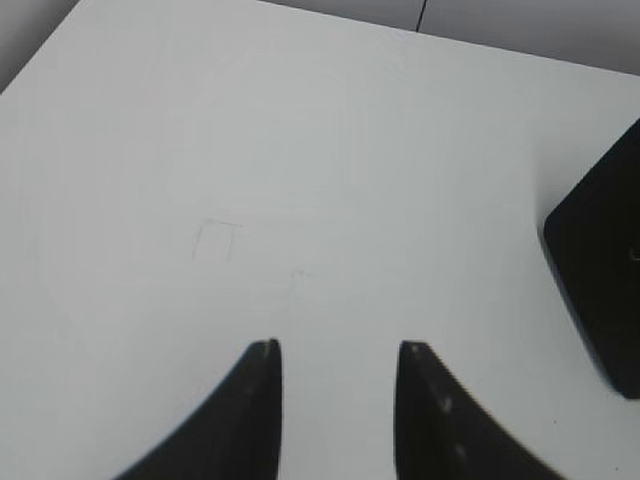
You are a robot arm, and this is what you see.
### How far is point (340, 334) from where the picture was taken? Roughly is fine. Say it as you would aloud.
four hundred sixteen millimetres

### depth check: point (10, 458) vs point (403, 93), which is farther
point (403, 93)

### How far do you reckon point (340, 334) is from point (397, 42)? Roughly is fine. Say it as you would aloud.
four hundred fifteen millimetres

### how much deeper in the frame is point (409, 55) than point (253, 265)
Roughly is fine. Say it as you would aloud.
two hundred thirty-four millimetres

### Camera-wise, point (397, 42) or point (3, 282), which is closer?
point (3, 282)

### Any idea how far point (253, 265) is from point (409, 55)? Roughly is fine. Say it as you would aloud.
three hundred sixty-four millimetres

